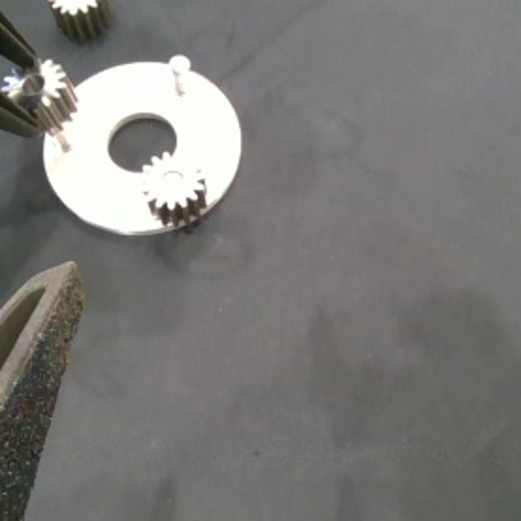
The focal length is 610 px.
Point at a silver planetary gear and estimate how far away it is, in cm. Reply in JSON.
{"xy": [40, 89], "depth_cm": 37.8}
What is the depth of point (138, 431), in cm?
37.0
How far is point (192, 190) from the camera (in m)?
0.393
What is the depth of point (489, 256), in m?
0.405
